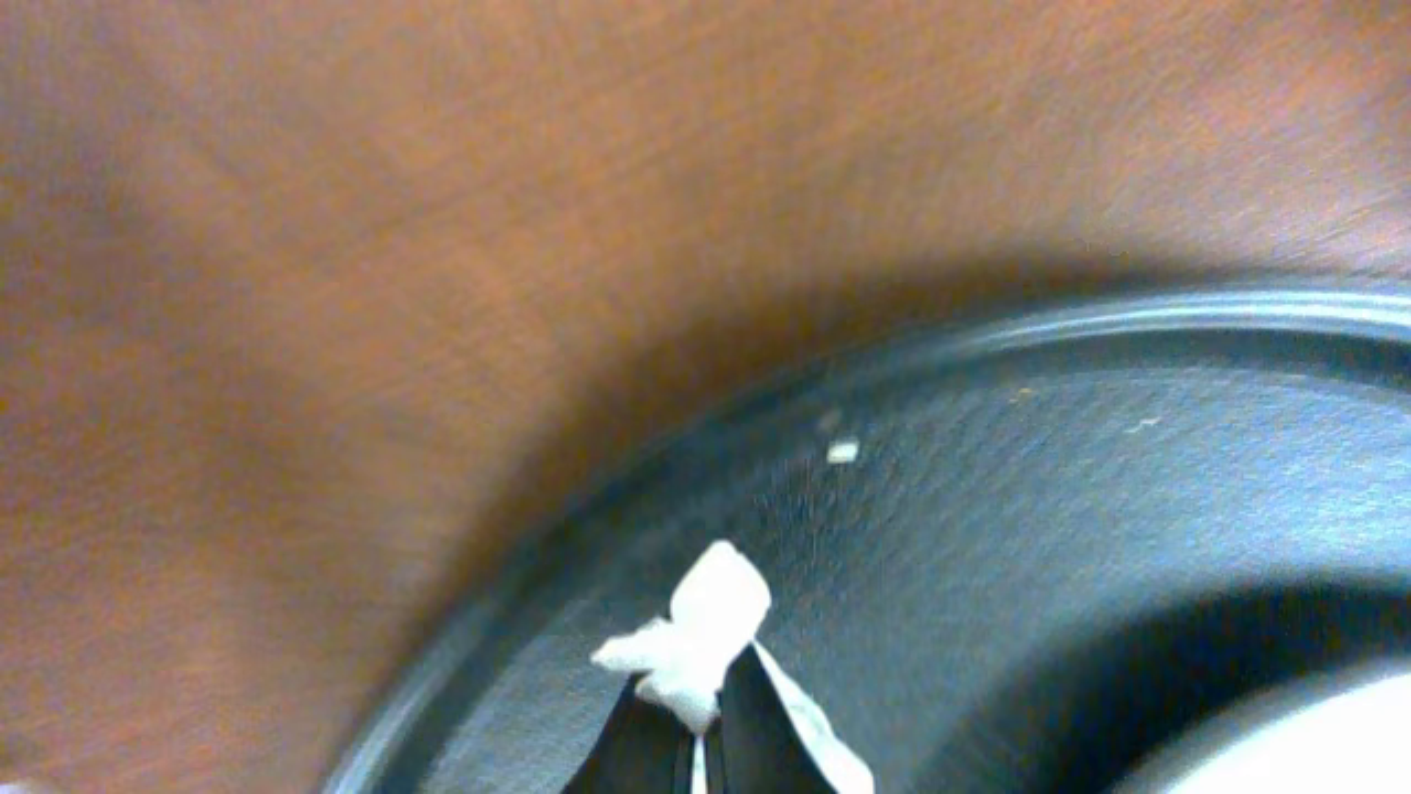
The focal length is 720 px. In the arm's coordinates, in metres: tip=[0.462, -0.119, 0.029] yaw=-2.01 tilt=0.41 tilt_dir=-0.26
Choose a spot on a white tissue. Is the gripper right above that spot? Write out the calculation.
White tissue: pixel (684, 649)
Where the gripper would land: (717, 579)
Error right in the picture: about -0.001 m
Error up in the picture: about 0.006 m (as if seen from straight overhead; perspective puts the point's pixel below the landing spot)
Picture right, in the arm's axes = (cos(yaw), sin(yaw)) = (cos(-2.01), sin(-2.01)) = (-0.425, -0.905)
Picture up, in the arm's axes = (-sin(yaw), cos(yaw)) = (0.905, -0.425)
Move = error right * picture right + error up * picture up = -0.001 * (-0.425, -0.905) + 0.006 * (0.905, -0.425) = (0.006, -0.002) m
Goal = tip + move = (0.462, -0.119) + (0.006, -0.002) = (0.468, -0.121) m
Distance to move = sqrt(0.006^2 + (-0.002)^2) = 0.006 m
Lined up (within 0.02 m)? 0.006 < 0.02, so yes
